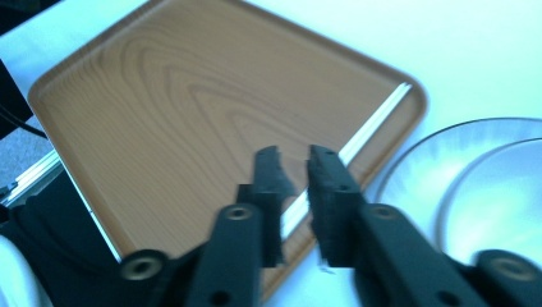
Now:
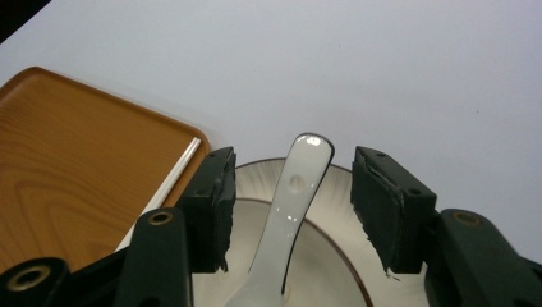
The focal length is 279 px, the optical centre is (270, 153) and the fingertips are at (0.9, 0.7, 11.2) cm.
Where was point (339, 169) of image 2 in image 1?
out of view
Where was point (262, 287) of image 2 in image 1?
out of view
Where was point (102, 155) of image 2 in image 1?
[288, 80]
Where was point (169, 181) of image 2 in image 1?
[376, 120]
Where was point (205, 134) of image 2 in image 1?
[422, 83]
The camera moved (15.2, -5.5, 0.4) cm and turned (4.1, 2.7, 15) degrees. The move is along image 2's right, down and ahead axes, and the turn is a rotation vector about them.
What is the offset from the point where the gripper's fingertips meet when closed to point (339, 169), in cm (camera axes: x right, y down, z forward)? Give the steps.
Same point in image 1: out of view, so can't triangulate
Depth by eye ≈ 16.8 cm
Right of the camera = (x - centre x) * depth / focal length = (339 - 270) * 16.8 / 279 = 4.2 cm
Down from the camera = (y - centre y) * depth / focal length = (169 - 153) * 16.8 / 279 = 1.0 cm
From the fingertips = (right, down, depth) - fingertips = (4.2, 1.0, 16.8) - (0.9, 0.7, 11.2) = (3.3, 0.3, 5.6) cm
Would closing now pinch that exact spot? no
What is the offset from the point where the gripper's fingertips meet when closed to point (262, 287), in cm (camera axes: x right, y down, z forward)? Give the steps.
Same point in image 1: out of view, so can't triangulate
Depth by eye ≈ 12.1 cm
Right of the camera = (x - centre x) * depth / focal length = (262 - 270) * 12.1 / 279 = -0.3 cm
Down from the camera = (y - centre y) * depth / focal length = (287 - 153) * 12.1 / 279 = 5.8 cm
From the fingertips = (right, down, depth) - fingertips = (-0.3, 5.8, 12.1) - (0.9, 0.7, 11.2) = (-1.2, 5.1, 0.9) cm
Would closing now pinch that exact spot? no
